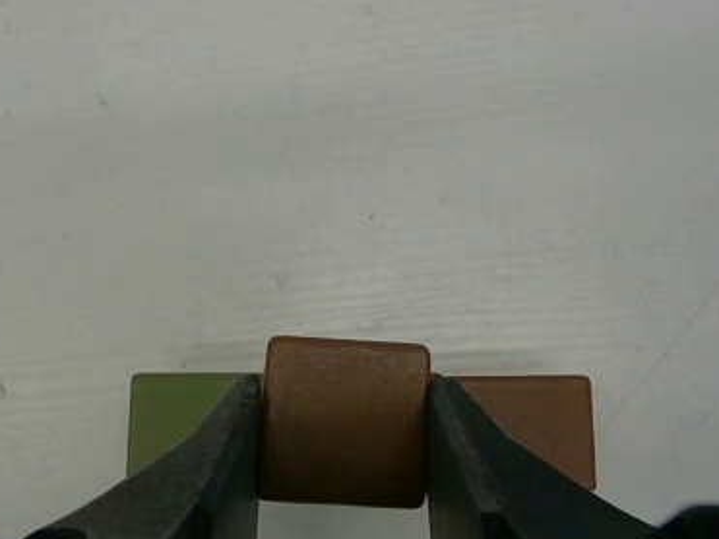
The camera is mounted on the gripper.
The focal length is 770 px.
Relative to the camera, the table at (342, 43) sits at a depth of 24.0 cm.
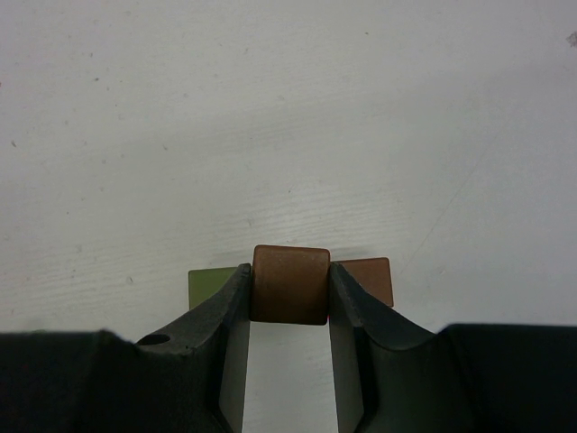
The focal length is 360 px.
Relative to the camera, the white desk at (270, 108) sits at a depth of 24.7 cm.
